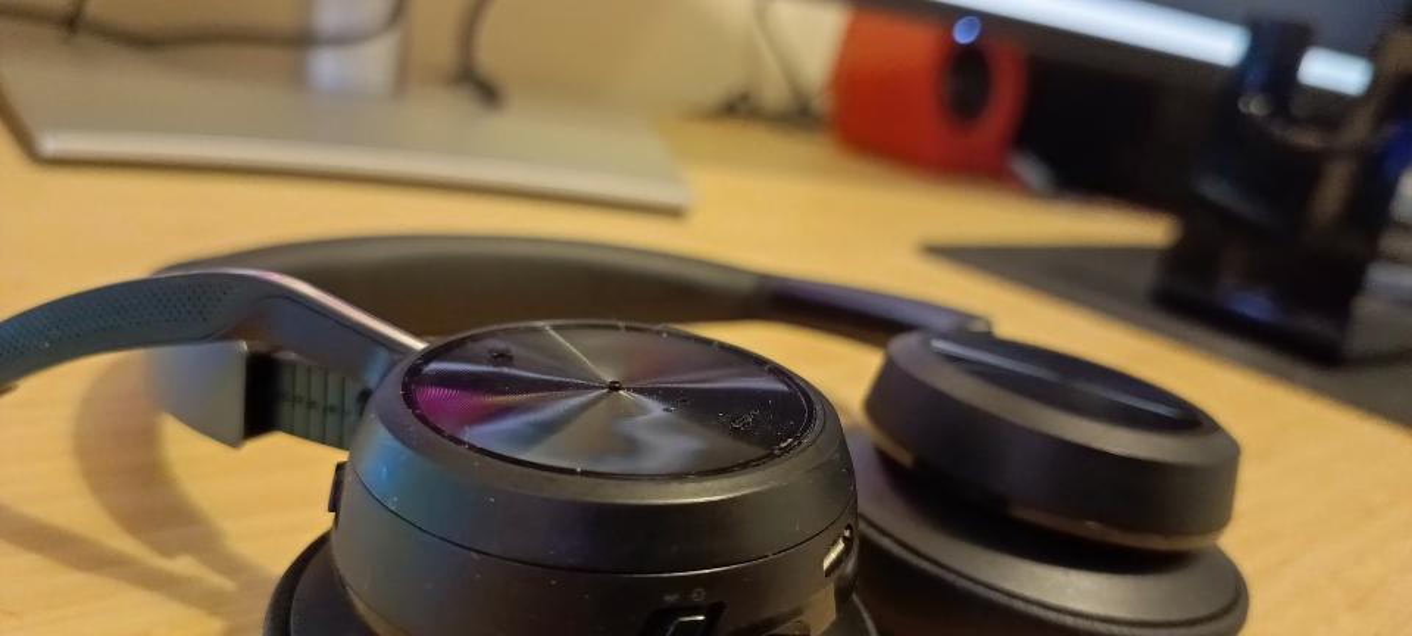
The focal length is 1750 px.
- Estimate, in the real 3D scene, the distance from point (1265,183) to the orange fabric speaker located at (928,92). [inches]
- 10.4 inches.
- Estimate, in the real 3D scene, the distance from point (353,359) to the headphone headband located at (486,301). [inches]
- 3.6 inches.
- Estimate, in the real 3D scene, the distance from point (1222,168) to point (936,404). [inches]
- 9.6 inches.
